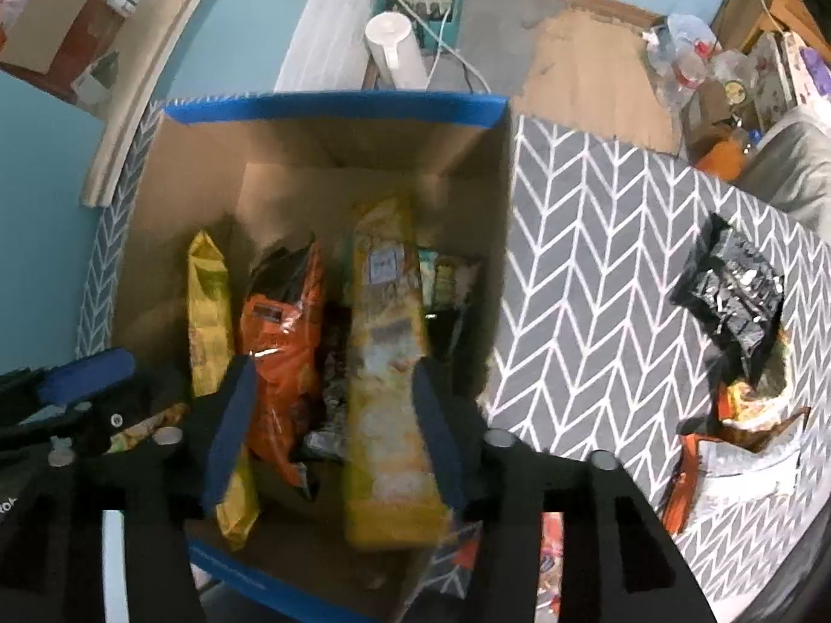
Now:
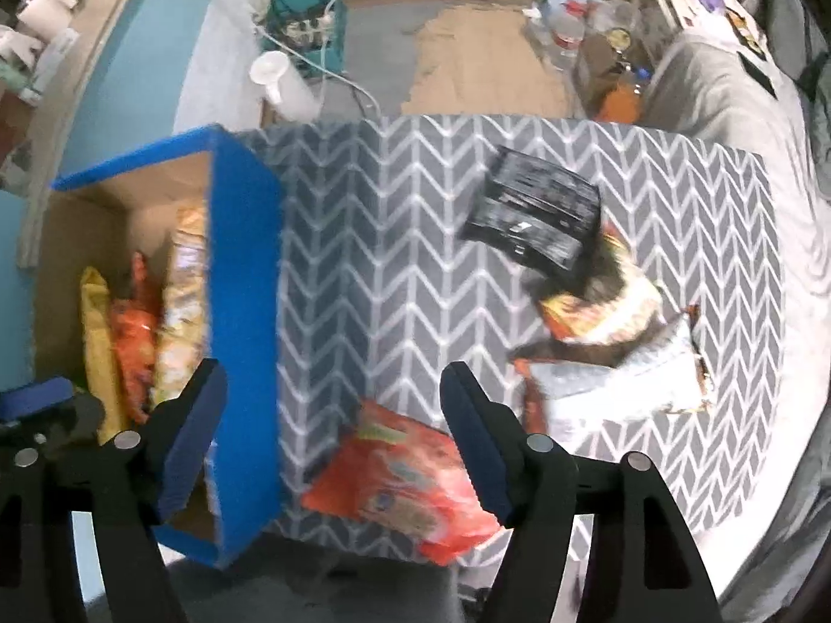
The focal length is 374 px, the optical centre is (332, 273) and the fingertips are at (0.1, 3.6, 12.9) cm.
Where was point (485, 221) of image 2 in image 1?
[703, 294]
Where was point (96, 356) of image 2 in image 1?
[203, 362]
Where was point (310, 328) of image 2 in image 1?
[510, 369]
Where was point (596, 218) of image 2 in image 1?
[777, 314]
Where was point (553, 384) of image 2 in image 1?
[715, 463]
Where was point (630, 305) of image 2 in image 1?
[782, 403]
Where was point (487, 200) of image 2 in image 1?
[709, 273]
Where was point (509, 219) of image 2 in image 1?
[722, 299]
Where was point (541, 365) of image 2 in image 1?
[707, 442]
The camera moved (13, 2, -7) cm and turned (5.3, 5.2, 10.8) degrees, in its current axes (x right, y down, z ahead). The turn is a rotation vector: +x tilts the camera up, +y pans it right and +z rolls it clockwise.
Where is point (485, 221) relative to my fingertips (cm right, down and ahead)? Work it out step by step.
In image 1: (703, 294)
Lens distortion: too large to triangulate
Depth by eye ≈ 25.1 cm
Right of the camera ≈ 11.1 cm
Down from the camera ≈ -3.8 cm
Offset = (right, down, depth) - fingertips = (11.1, -3.8, 25.1) - (0.1, 3.6, 12.9) = (11.0, -7.4, 12.2) cm
If I closed now, would that point be between the fingertips? no
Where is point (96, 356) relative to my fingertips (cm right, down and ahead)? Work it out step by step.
In image 1: (203, 362)
Lens distortion: too large to triangulate
Depth by eye ≈ 28.5 cm
Right of the camera ≈ -21.4 cm
Down from the camera ≈ 7.6 cm
Offset = (right, down, depth) - fingertips = (-21.4, 7.6, 28.5) - (0.1, 3.6, 12.9) = (-21.5, 4.0, 15.6) cm
If I closed now, would that point be between the fingertips? no
